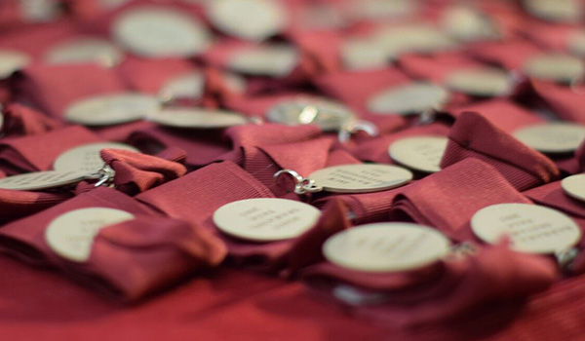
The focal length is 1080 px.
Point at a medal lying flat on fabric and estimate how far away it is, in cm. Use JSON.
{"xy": [350, 178], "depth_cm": 51.4}
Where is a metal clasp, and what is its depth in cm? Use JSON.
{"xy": [299, 182], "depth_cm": 51.2}
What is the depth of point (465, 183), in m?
0.499
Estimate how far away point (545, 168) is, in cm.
52.8
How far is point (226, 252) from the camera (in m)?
0.459
